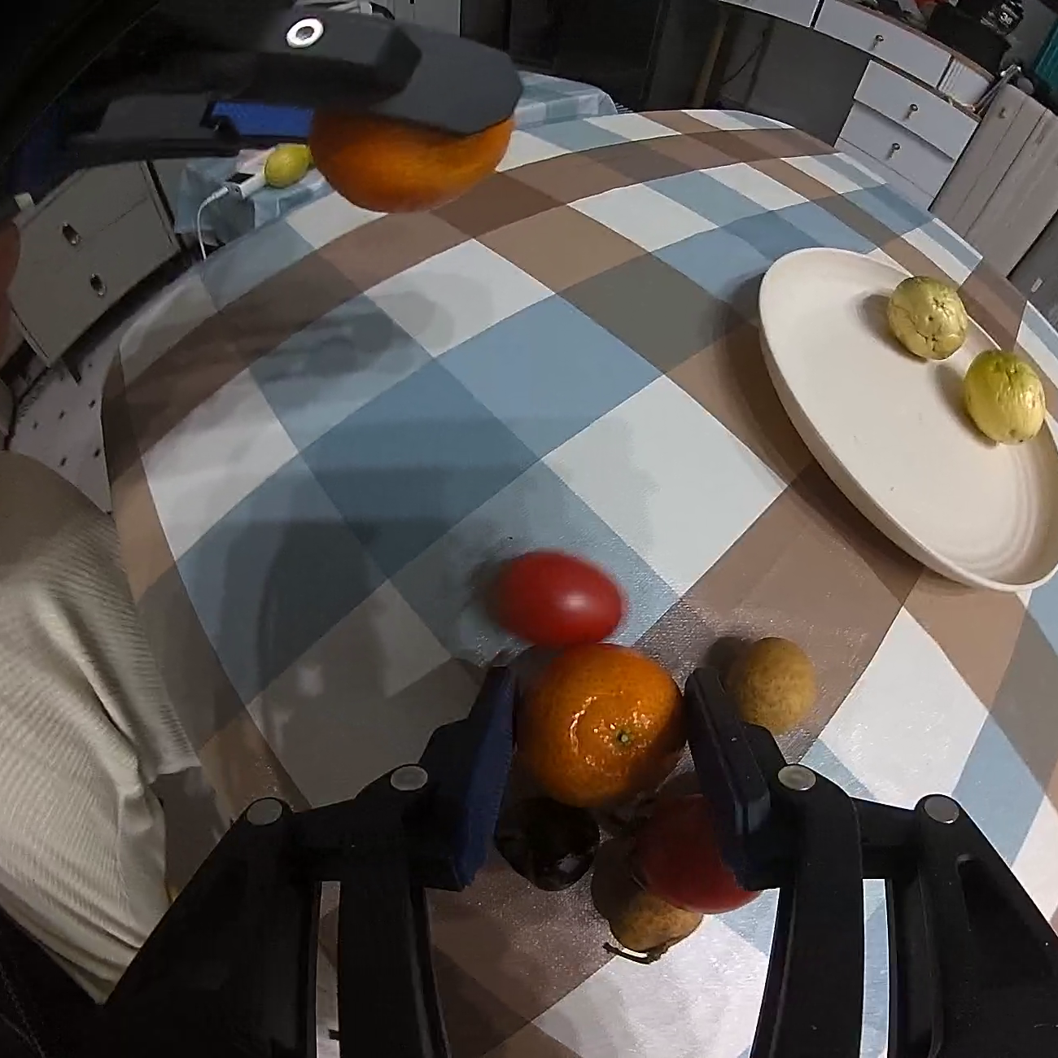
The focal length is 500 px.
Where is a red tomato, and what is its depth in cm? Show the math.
Position in the image: (557, 607)
Edges: (551, 648), (559, 551)
Size in the image = sqrt((559 - 551)^2 + (648 - 551)^2) = 97 px
True size: about 2.4 cm
Distance from the camera = focal length * true size / size in the image = 500 * 2.4 / 97 = 12.4 cm
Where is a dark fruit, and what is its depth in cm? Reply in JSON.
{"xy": [549, 847], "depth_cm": 10.6}
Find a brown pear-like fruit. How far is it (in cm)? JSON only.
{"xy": [651, 920], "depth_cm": 9.8}
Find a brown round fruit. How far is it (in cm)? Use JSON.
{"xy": [769, 684], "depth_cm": 12.7}
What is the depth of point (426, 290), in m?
0.201
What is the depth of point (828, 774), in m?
0.145
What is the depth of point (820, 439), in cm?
16.3
